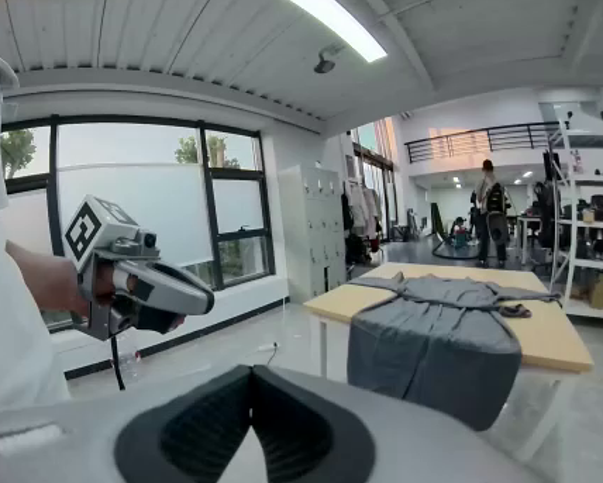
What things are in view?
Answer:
In view are a table with a dark grey garment on it, lockers, windows, hanging clothes, white shelves, a person in the background and a hand-held gripper with a black-and-white marker.
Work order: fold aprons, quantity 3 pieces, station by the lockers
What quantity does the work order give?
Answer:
3 pieces
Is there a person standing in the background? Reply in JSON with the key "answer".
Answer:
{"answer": "yes"}
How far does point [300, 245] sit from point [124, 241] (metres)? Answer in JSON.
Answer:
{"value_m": 2.64}
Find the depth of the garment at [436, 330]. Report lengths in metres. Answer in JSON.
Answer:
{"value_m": 0.57}
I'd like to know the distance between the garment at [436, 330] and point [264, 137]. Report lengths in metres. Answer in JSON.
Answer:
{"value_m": 3.17}
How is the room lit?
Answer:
It is brightly lit by daylight from the windows and by ceiling lights.
